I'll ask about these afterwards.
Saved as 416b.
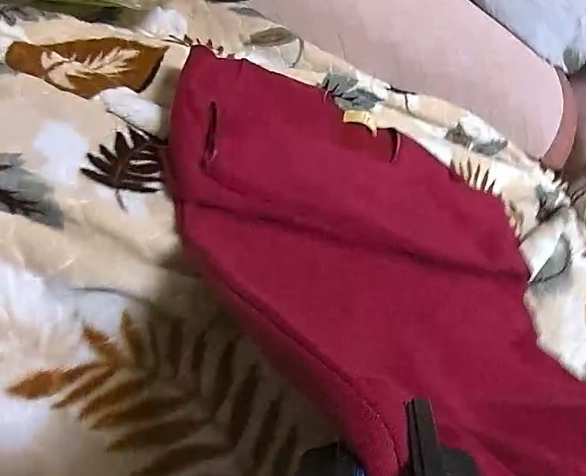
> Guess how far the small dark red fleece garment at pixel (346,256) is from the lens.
That's 361 mm.
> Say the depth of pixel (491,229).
Approximately 483 mm.
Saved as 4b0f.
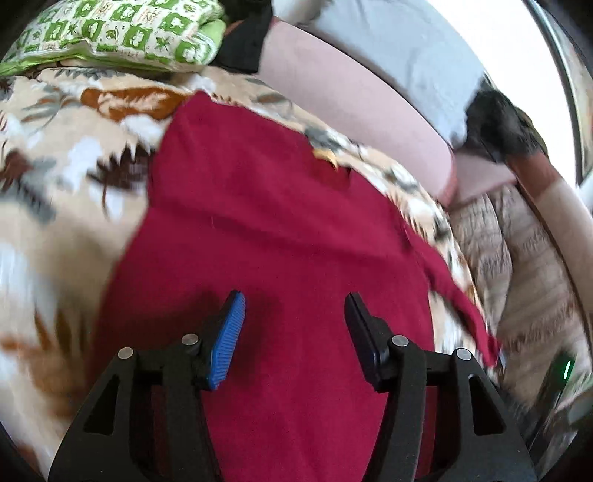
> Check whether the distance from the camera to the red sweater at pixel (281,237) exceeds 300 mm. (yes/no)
No.
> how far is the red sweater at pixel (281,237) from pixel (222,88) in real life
Roughly 332 mm.
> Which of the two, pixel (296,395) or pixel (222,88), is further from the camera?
Probably pixel (222,88).
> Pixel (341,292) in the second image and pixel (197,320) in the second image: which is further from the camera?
The farther one is pixel (341,292) in the second image.
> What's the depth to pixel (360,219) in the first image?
The camera is 380 mm from pixel (360,219) in the first image.
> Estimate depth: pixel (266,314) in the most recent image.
The camera is 160 mm from pixel (266,314) in the most recent image.
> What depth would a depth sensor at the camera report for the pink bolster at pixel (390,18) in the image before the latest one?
It's roughly 595 mm from the lens.
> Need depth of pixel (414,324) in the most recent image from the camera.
I'd estimate 246 mm.
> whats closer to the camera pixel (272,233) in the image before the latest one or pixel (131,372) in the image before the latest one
It looks like pixel (131,372) in the image before the latest one is nearer.
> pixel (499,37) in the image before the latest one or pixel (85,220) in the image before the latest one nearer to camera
Pixel (85,220) in the image before the latest one is closest.
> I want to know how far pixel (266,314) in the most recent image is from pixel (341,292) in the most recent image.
Just about 86 mm.
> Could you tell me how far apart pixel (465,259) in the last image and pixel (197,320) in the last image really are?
682 mm or so.
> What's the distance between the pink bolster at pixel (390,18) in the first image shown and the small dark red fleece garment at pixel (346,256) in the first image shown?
~415 mm
